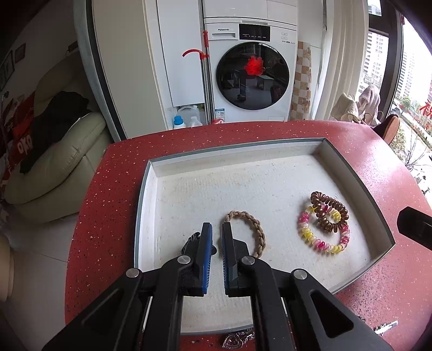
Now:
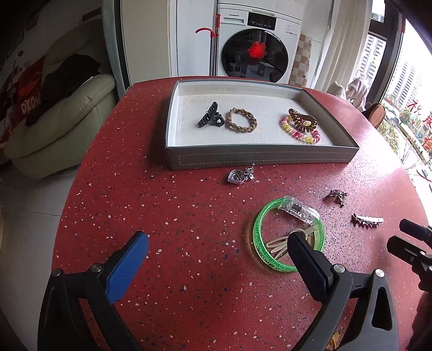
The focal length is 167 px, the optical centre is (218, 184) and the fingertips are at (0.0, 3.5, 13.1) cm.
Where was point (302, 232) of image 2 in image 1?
out of view
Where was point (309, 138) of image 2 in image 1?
[337, 247]
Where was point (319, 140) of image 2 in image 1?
[349, 241]
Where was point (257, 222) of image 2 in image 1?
out of view
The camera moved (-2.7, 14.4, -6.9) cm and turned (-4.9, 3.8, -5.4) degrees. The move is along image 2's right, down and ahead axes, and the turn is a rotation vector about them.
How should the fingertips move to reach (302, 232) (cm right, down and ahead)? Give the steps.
Same point in image 1: out of view, so can't triangulate
Depth ~ 14.5 cm
Right of the camera ~ 8.4 cm
Down from the camera ~ 4.8 cm
Offset = (right, down, depth) - fingertips = (8.4, 4.8, 14.5) - (0.0, 3.5, 13.1) = (8.4, 1.3, 1.4) cm
Between the fingers? no
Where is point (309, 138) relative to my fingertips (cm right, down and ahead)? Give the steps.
Same point in image 1: (337, 247)
Lens distortion: too large to triangulate
Depth ~ 22.7 cm
Right of the camera ~ 14.3 cm
Down from the camera ~ -7.3 cm
Offset = (right, down, depth) - fingertips = (14.3, -7.3, 22.7) - (0.0, 3.5, 13.1) = (14.3, -10.8, 9.6) cm
Between the fingers? no
